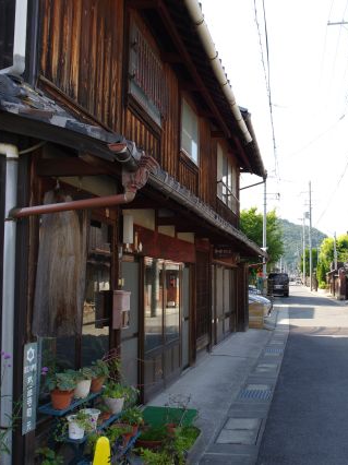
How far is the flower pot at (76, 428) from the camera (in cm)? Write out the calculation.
Edges: (76, 414), (76, 440)
Actual size ≈ 21.3 cm
Size in pixels = 440 − 414 = 26 px
Focal length ≈ 510 px
Depth = focal length × actual size ÷ size in pixels = 510 × 21.3 ÷ 26 = 417.8 cm
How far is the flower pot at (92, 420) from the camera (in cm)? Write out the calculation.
Edges: (93, 407), (93, 430)
Actual size ≈ 19.6 cm
Size in pixels = 430 − 407 = 23 px
Depth = focal length × actual size ÷ size in pixels = 510 × 19.6 ÷ 23 = 434.6 cm
